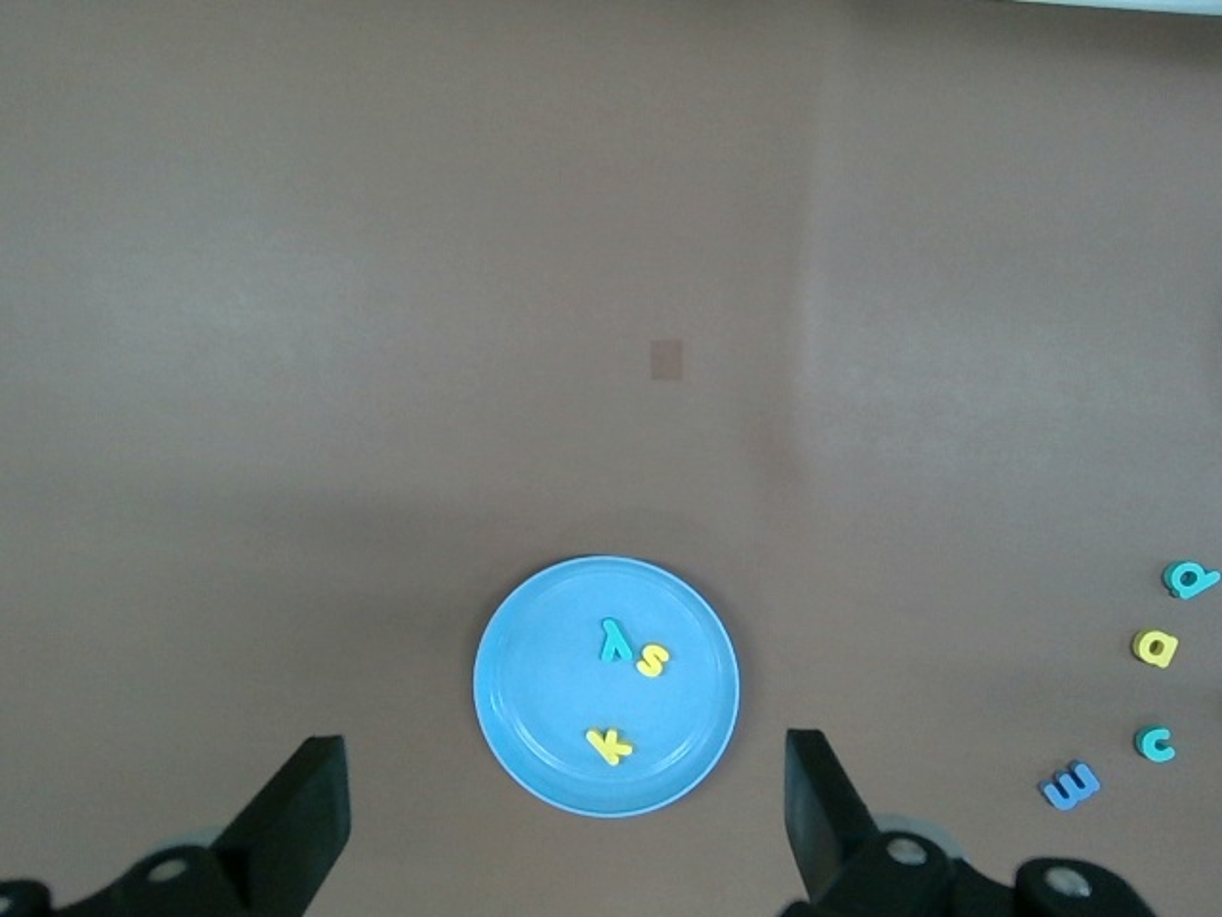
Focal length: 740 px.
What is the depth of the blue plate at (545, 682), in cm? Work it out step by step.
Real span ≈ 19.7 cm
Edges: (474, 686), (737, 686)
Span in the image = 737 - 474 = 263 px
Distance = focal length × real span / span in the image = 740 × 19.7 / 263 = 55.4 cm
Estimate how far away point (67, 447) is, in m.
0.59
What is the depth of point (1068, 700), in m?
0.55
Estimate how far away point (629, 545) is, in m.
0.56
